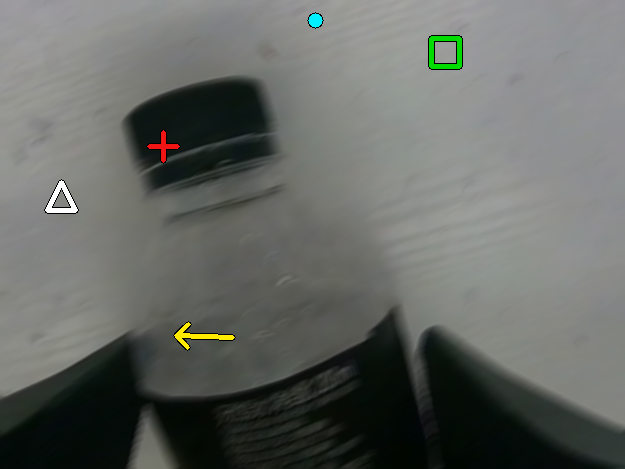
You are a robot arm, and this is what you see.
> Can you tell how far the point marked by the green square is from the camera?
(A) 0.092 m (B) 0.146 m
B
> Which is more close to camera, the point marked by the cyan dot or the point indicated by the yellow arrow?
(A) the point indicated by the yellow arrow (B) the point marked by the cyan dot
A
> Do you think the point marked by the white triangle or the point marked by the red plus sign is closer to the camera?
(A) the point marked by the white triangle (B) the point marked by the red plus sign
B
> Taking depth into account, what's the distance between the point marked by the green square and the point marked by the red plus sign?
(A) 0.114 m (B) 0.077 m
B
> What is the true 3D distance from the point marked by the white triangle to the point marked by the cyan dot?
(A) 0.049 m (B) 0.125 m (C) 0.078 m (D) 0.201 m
C
